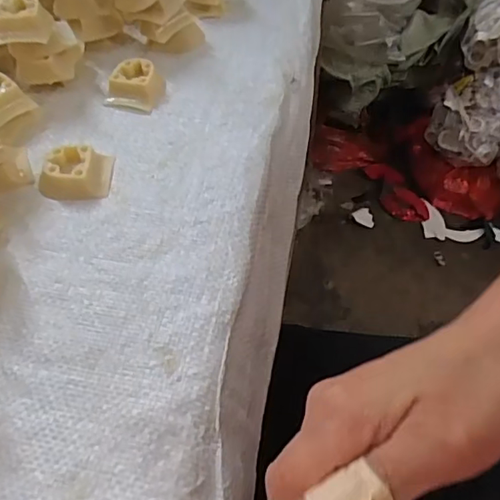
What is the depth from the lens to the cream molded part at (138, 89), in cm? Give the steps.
Edges: (108, 85), (165, 85)
Real span parallel to the image plane ≈ 4.2 cm
Span in pixels = 165 − 108 = 57 px
Focal length ≈ 530 px
Depth = focal length × real span ÷ span in pixels = 530 × 4.2 ÷ 57 = 39.1 cm
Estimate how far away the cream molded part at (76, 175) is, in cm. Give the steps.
Edges: (40, 174), (112, 173)
Real span parallel to the image plane ≈ 4.7 cm
Span in pixels = √((112 − 40)² + (174 − 173)²) = 72 px
Depth = focal length × real span ÷ span in pixels = 530 × 4.7 ÷ 72 = 34.6 cm
